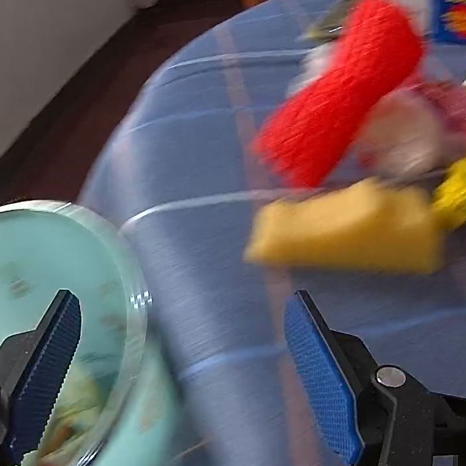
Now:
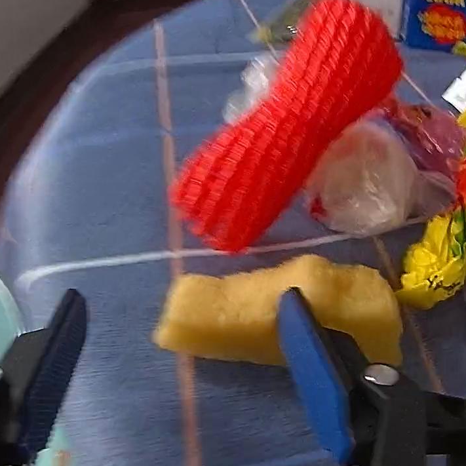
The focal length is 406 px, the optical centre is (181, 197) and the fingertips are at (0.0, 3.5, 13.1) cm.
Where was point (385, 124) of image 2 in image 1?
[415, 96]
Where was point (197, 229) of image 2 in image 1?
[278, 169]
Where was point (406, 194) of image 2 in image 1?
[433, 148]
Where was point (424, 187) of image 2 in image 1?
[448, 143]
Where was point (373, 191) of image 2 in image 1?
[407, 145]
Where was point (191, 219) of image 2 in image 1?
[272, 163]
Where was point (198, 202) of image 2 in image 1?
[279, 147]
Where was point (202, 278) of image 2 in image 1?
[283, 205]
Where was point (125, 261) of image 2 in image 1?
[217, 199]
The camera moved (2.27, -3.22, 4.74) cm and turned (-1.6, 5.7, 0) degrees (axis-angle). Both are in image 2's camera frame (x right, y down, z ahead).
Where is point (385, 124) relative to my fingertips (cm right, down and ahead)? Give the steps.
Same point in image 1: (415, 96)
Lens distortion: too large to triangulate
Depth by eye: about 17.0 cm
Right of the camera: about 9.5 cm
Down from the camera: about -3.4 cm
Offset = (right, down, depth) - fingertips = (9.5, -3.4, 17.0) - (0.0, 3.5, 13.1) = (9.5, -6.9, 3.9) cm
Would the fingertips close on that exact spot? no
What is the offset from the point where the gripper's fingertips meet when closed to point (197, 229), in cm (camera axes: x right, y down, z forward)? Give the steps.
Same point in image 1: (278, 169)
Lens distortion: small
With the camera's turn undone = (278, 169) rotated by (1.6, -5.7, 0) degrees = (236, 158)
Disparity in y = 158 - 229 = -71 px
Pixels from centre = 158 - 197 = -39 px
Depth = (focal length * move down - pixels from centre * move ahead) / disparity = (406 * (-3.22) - (-39) * 4.74) / (-71) = (-1307.32 - (-184.86)) / (-71) = -1122.46 / (-71) = 15.8 cm
Right of the camera = (x - centre x) * depth / focal length = (197 - 181) * 15.8 / 406 = 0.6 cm
Down from the camera = (y - centre y) * depth / focal length = (229 - 197) * 15.8 / 406 = 1.2 cm
Offset = (right, down, depth) - fingertips = (0.6, 1.2, 15.8) - (0.0, 3.5, 13.1) = (0.6, -2.3, 2.7) cm
Would the fingertips close on that exact spot? no
